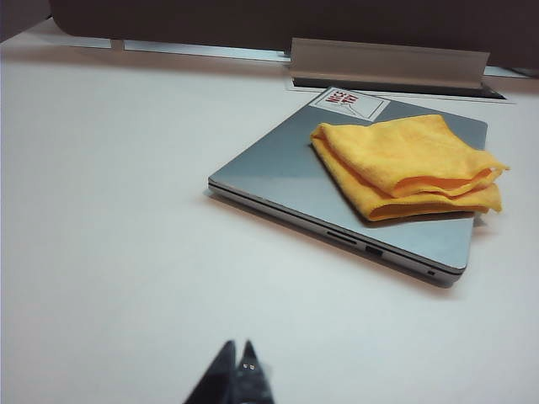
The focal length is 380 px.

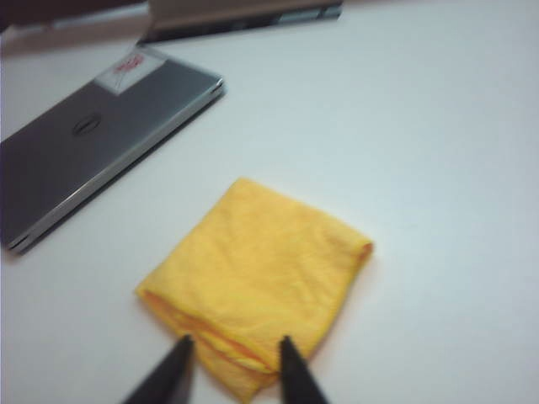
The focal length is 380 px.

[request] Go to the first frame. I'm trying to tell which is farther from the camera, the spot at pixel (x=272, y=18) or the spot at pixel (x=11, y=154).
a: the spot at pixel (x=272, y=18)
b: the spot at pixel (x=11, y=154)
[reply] a: the spot at pixel (x=272, y=18)
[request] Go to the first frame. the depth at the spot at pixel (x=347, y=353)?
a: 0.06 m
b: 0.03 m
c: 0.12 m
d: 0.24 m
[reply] d: 0.24 m
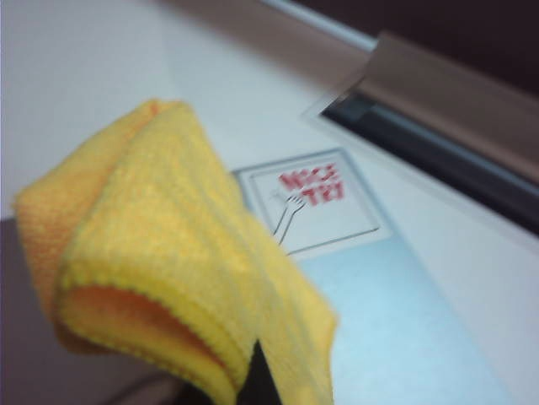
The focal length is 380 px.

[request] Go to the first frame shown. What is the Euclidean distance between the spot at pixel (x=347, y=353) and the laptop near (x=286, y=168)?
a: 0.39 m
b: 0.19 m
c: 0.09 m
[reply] b: 0.19 m
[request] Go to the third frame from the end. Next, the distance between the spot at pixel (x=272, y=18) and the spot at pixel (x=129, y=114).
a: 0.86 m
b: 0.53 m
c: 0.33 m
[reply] c: 0.33 m
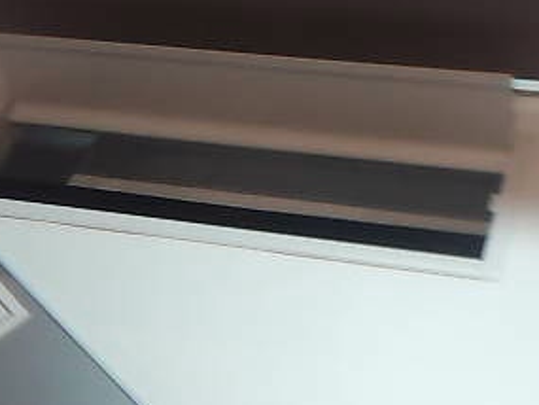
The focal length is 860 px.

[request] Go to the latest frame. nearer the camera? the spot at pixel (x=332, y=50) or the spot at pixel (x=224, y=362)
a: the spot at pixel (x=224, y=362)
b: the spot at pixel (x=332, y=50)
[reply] a: the spot at pixel (x=224, y=362)
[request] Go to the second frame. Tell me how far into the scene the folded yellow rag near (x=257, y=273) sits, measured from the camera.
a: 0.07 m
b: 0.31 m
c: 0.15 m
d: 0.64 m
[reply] b: 0.31 m
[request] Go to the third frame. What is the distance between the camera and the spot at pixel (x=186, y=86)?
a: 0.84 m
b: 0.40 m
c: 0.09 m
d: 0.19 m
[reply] b: 0.40 m
